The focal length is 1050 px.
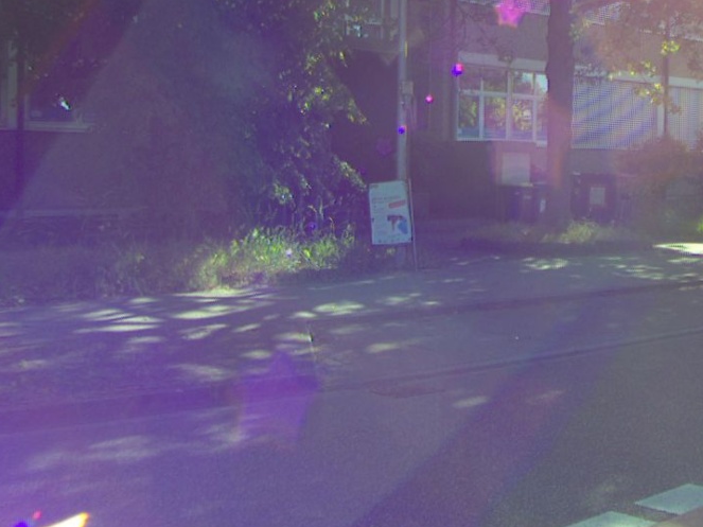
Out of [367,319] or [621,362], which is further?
[367,319]

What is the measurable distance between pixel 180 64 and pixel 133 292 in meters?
4.39

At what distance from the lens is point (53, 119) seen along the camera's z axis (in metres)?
20.8

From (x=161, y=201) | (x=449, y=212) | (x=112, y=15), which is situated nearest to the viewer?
(x=161, y=201)

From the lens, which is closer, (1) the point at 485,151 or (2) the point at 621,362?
(2) the point at 621,362

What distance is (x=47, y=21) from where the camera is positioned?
59.3ft

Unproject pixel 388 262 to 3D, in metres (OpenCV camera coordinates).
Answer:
(0.51, -0.03, 14.68)

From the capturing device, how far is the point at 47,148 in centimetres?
2060

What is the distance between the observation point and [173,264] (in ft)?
40.9

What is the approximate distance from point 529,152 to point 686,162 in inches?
298

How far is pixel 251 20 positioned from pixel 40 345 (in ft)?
25.3

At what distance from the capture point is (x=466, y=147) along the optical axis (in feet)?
82.3

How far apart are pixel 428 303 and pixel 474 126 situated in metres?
18.2

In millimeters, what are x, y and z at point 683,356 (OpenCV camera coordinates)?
(2915, 779, 9397)

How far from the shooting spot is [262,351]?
838 centimetres

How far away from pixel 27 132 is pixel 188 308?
11.3m

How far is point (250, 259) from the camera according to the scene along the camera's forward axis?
13302mm

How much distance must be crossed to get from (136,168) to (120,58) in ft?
5.50

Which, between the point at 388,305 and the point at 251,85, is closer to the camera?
the point at 388,305

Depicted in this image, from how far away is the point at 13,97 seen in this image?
20.1 meters

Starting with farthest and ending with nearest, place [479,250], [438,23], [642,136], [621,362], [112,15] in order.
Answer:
1. [642,136]
2. [438,23]
3. [479,250]
4. [112,15]
5. [621,362]

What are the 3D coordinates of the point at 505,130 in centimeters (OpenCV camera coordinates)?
(441, -367, 3005)

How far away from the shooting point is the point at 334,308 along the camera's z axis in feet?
35.8
